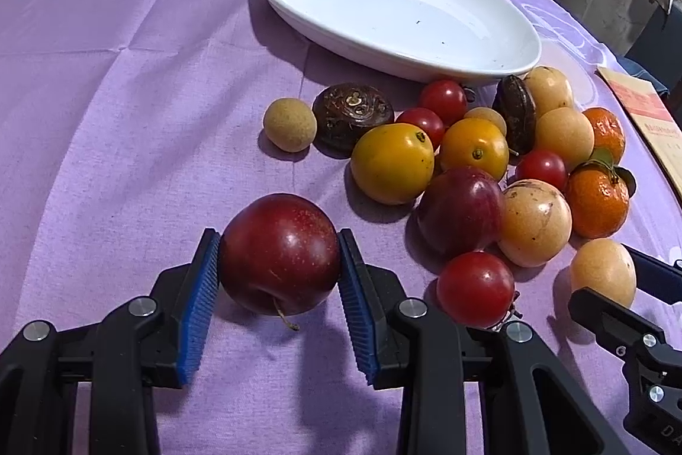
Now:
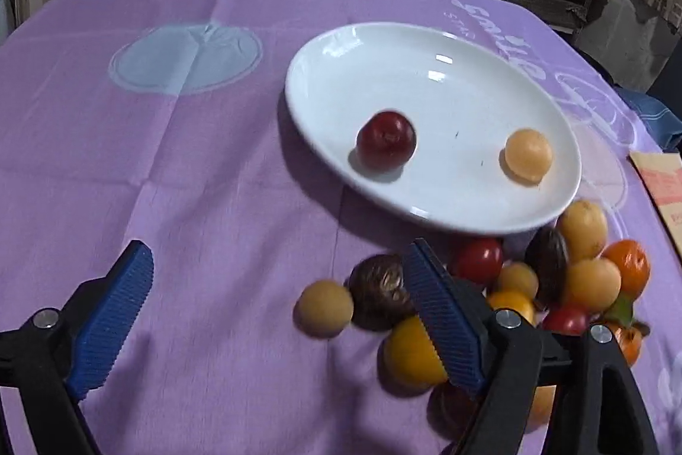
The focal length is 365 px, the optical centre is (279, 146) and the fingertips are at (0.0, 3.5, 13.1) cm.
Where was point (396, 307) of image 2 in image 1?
[360, 120]
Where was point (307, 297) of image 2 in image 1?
[272, 108]
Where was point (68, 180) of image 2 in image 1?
[54, 55]
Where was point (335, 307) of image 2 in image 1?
[299, 113]
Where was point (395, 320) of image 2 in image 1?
[360, 132]
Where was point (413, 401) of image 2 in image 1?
[389, 227]
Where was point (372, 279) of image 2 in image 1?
[335, 98]
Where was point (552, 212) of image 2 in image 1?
[516, 69]
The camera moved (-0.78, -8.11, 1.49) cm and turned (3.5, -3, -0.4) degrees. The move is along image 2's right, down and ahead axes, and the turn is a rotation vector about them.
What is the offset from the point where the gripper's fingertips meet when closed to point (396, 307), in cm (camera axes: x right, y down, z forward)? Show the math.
Same point in image 1: (360, 120)
Lens distortion: too large to triangulate
Depth ~ 16.1 cm
Right of the camera ~ 5.8 cm
Down from the camera ~ 8.0 cm
Offset = (right, down, depth) - fingertips = (5.8, 8.0, 16.1) - (0.0, 3.5, 13.1) = (5.8, 4.5, 3.0) cm
Between the fingers? no
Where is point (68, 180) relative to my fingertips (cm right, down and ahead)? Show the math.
Same point in image 1: (54, 55)
Lens distortion: too large to triangulate
Depth ~ 23.7 cm
Right of the camera ~ -15.6 cm
Down from the camera ~ 2.6 cm
Offset = (right, down, depth) - fingertips = (-15.6, 2.6, 23.7) - (0.0, 3.5, 13.1) = (-15.6, -0.9, 10.6) cm
Between the fingers? no
